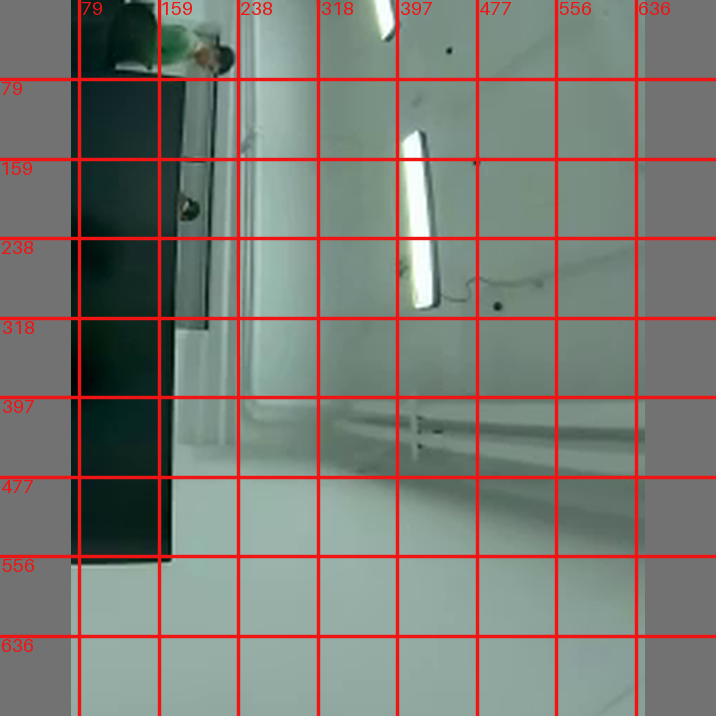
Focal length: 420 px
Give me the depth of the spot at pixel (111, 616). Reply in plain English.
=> The spot at pixel (111, 616) sits about 0.87 metres away.
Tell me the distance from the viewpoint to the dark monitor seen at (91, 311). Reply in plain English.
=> 0.38 metres or so.
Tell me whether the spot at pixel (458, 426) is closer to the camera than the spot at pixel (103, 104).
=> No
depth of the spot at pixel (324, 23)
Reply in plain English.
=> About 4.33 metres.
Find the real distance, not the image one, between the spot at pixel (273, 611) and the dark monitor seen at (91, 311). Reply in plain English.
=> Roughly 0.99 metres in a straight line.
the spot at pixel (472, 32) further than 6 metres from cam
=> No
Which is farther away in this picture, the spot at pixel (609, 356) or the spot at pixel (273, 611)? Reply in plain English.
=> The spot at pixel (609, 356), by depth.
